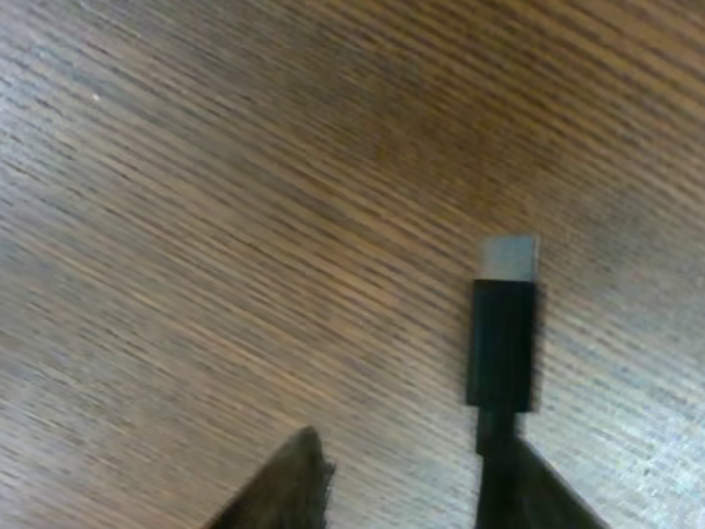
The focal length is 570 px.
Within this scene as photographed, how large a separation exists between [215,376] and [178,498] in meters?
0.037

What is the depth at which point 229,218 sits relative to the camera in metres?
0.109

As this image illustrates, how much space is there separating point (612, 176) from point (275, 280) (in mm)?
64

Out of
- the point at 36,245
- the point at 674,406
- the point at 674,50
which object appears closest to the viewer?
the point at 674,50

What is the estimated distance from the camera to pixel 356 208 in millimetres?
102

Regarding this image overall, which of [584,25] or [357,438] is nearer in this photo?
[584,25]

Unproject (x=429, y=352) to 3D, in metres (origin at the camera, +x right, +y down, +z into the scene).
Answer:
(0.015, 0.017, 0.109)

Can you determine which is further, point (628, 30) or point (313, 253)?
point (313, 253)

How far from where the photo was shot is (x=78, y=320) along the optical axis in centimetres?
12.7

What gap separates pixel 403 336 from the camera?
11.0cm

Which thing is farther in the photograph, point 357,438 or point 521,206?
point 357,438

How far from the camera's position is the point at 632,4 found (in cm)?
8.0

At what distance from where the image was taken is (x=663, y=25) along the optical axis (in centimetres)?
8.0

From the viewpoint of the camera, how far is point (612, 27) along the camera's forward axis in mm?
81

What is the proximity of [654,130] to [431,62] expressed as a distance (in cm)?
3.7

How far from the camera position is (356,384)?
116mm

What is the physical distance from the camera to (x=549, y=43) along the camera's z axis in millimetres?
85

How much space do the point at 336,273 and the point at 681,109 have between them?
6.5 centimetres

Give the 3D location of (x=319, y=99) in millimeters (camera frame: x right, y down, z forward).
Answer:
(-5, -28, 97)

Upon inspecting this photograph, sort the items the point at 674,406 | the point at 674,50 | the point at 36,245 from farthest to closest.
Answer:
the point at 36,245 > the point at 674,406 > the point at 674,50

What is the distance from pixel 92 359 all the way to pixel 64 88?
57 millimetres

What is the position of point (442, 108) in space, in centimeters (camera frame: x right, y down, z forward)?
(1.5, -2.6, 9.2)

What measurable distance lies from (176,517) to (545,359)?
0.097 m
